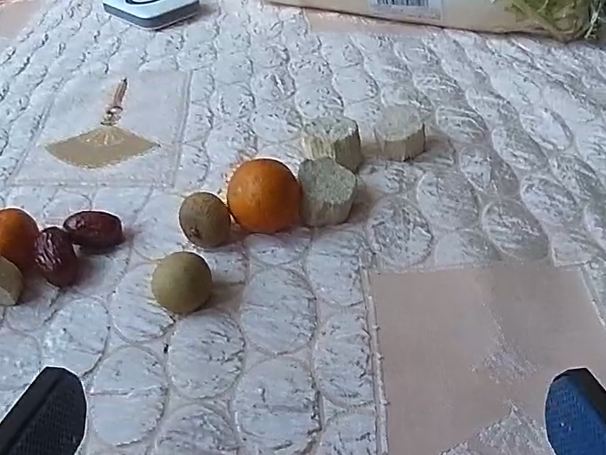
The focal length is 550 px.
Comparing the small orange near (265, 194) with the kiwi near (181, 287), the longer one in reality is the small orange.
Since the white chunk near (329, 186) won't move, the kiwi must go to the right in the image to meet it.
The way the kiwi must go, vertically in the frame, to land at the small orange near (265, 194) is up.
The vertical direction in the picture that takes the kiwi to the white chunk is up.
